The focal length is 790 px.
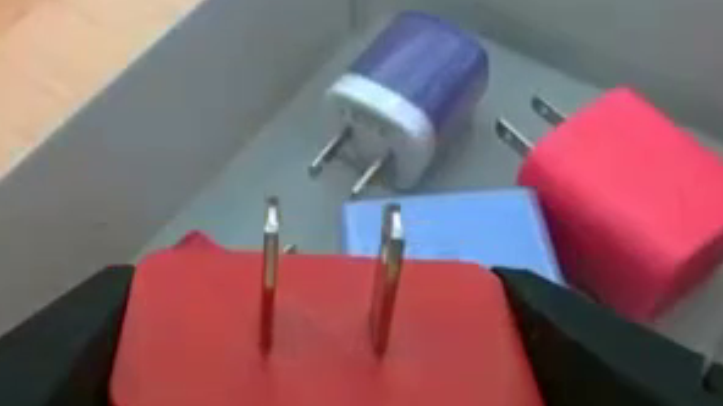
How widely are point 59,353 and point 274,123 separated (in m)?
0.156

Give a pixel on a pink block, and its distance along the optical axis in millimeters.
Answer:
(636, 196), 169 millimeters

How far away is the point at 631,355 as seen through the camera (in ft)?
0.266

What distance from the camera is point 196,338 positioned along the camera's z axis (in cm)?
8.3

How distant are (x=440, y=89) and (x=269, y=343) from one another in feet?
0.408

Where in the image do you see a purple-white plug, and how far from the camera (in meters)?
(406, 86), 0.193 meters

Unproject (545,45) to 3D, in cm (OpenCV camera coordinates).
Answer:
(4.9, -4.3, 22.2)

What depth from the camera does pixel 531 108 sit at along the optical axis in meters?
0.227

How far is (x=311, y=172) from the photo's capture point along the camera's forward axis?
0.214m

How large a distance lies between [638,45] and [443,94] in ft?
0.162

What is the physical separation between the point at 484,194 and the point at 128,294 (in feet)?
0.342

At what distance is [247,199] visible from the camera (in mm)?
211

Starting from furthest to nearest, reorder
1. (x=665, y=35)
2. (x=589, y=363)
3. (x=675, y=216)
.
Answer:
(x=665, y=35)
(x=675, y=216)
(x=589, y=363)

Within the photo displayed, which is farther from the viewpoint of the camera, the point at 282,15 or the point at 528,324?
the point at 282,15

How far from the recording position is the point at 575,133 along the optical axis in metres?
0.179

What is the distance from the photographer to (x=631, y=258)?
16.9 centimetres

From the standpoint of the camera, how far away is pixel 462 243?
171 mm

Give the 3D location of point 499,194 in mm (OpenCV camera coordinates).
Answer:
(29, -2, 179)

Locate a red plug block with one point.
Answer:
[326, 377]

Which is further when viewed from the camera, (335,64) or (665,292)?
(335,64)
